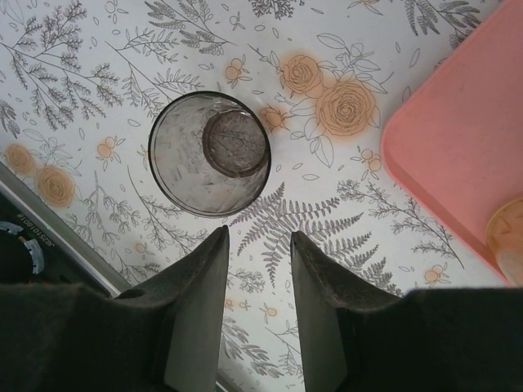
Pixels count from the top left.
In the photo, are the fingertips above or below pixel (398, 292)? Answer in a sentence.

In the photo, the fingertips are above pixel (398, 292).

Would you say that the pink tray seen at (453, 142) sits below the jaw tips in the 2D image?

No.

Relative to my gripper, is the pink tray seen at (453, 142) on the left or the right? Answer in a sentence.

It's right for the pink tray seen at (453, 142).

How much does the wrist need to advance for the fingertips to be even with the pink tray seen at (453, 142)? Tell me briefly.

The pink tray seen at (453, 142): 9.7 cm.

